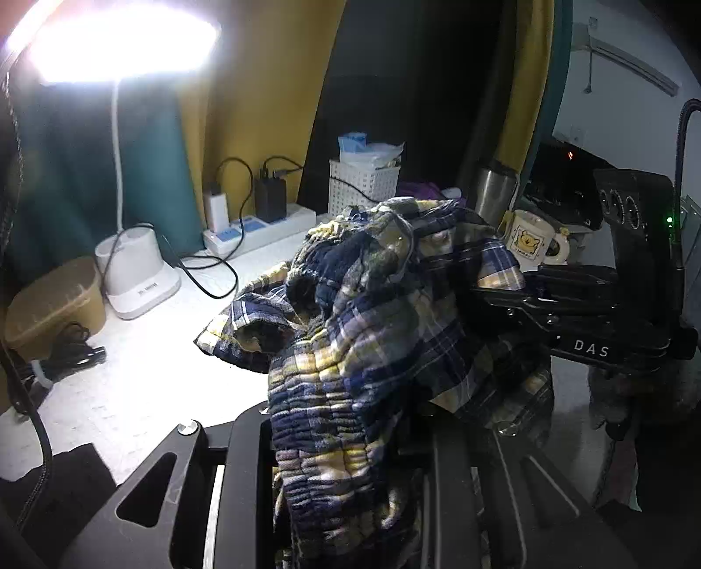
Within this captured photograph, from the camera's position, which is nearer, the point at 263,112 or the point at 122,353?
the point at 122,353

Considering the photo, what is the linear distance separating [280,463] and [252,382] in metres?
0.165

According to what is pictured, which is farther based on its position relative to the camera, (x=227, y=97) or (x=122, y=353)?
(x=227, y=97)

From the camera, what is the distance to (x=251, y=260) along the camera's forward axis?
0.361 metres

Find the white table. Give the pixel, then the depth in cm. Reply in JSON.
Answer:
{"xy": [130, 384], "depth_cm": 17.7}

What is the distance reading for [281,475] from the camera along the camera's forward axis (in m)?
0.063

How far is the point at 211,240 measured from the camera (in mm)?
347

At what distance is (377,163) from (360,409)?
0.402 meters

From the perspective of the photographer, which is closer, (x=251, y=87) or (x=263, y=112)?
(x=251, y=87)

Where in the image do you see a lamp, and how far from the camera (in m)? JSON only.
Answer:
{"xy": [135, 279], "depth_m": 0.260}

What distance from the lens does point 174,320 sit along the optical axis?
0.252m

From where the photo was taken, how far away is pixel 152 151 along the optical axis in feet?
0.661

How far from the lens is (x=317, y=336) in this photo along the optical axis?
84mm

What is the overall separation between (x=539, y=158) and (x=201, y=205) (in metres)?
1.592

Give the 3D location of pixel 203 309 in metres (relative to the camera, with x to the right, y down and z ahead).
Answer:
(-0.163, 0.020, 0.273)

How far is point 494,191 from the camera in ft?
1.336

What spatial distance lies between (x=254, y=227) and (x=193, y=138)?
0.172m

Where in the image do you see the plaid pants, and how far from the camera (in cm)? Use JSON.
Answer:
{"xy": [372, 315], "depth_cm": 7.9}

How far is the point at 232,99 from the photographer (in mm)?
268

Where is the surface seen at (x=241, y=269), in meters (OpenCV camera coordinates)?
(-0.143, -0.029, 0.341)
